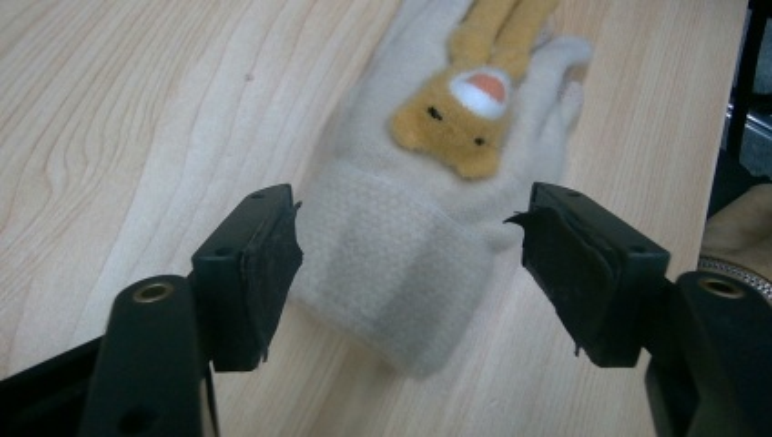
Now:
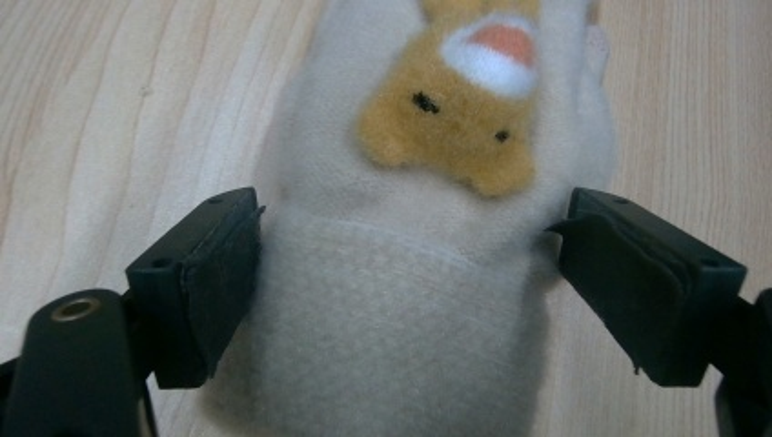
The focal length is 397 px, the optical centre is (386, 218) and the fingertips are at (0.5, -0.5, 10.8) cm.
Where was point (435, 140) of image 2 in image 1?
[437, 137]
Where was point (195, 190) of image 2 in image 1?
[274, 152]
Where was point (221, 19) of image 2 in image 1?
[307, 33]
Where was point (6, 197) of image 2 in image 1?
[150, 136]
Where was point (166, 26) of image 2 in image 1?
[268, 33]
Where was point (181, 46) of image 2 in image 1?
[277, 49]
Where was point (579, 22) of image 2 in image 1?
[556, 79]
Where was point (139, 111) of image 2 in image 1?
[242, 91]
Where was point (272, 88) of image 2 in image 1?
[336, 88]
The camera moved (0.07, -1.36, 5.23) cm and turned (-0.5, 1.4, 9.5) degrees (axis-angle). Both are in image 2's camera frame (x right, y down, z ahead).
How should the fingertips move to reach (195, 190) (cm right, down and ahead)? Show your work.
Same point in image 1: (274, 152)
Lens distortion: small
Without the rotation = (274, 152) rotated by (0.5, -1.4, -9.5) degrees = (254, 168)
Shift in x = 254 - 195 = 59 px
Pixels from centre = 254 - 386 = -132 px
Depth = (focal length * move right - pixels from centre * move ahead) / shift = (397 * 0.07 - (-132) * 5.23) / 59 = (27.79 - (-690.36)) / 59 = 718.15 / 59 = 12.2 cm
Right of the camera = (x - centre x) * depth / focal length = (195 - 386) * 12.2 / 397 = -5.9 cm
Down from the camera = (y - centre y) * depth / focal length = (190 - 218) * 12.2 / 397 = -0.9 cm
From the fingertips = (right, down, depth) - fingertips = (-5.9, -0.9, 12.2) - (0.5, -0.5, 10.8) = (-6.4, -0.4, 1.4) cm
Between the fingers? no
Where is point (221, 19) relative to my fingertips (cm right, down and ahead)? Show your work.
Same point in image 1: (307, 33)
Lens distortion: small
Without the rotation = (307, 33) rotated by (0.5, -1.4, -9.5) degrees = (266, 44)
Shift in x = 266 - 221 = 45 px
Pixels from centre = 266 - 386 = -120 px
Depth = (focal length * move right - pixels from centre * move ahead) / shift = (397 * 0.07 - (-120) * 5.23) / 45 = (27.79 - (-627.6)) / 45 = 655.39 / 45 = 14.6 cm
Right of the camera = (x - centre x) * depth / focal length = (221 - 386) * 14.6 / 397 = -6.1 cm
Down from the camera = (y - centre y) * depth / focal length = (19 - 218) * 14.6 / 397 = -7.3 cm
From the fingertips = (right, down, depth) - fingertips = (-6.1, -7.3, 14.6) - (0.5, -0.5, 10.8) = (-6.6, -6.8, 3.8) cm
Between the fingers? no
